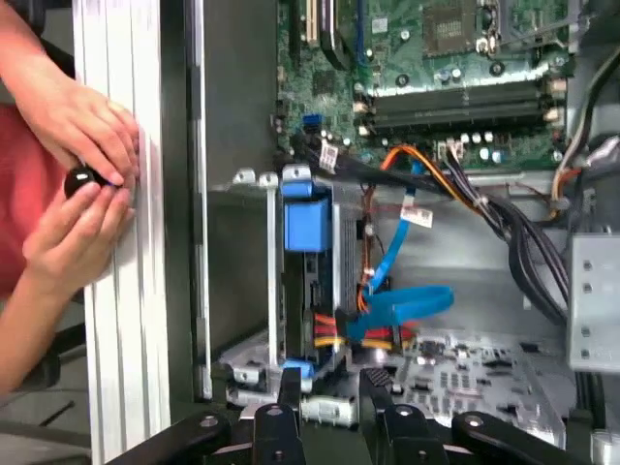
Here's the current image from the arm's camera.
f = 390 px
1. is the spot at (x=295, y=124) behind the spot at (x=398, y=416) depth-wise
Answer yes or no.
yes
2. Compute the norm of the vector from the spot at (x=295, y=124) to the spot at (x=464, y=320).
About 23.9 centimeters apart.
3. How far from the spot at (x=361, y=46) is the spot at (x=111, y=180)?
I get 30.1 centimeters.
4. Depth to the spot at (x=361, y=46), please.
It's 34.0 centimeters away.
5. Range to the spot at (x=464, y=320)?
About 34.3 centimeters.
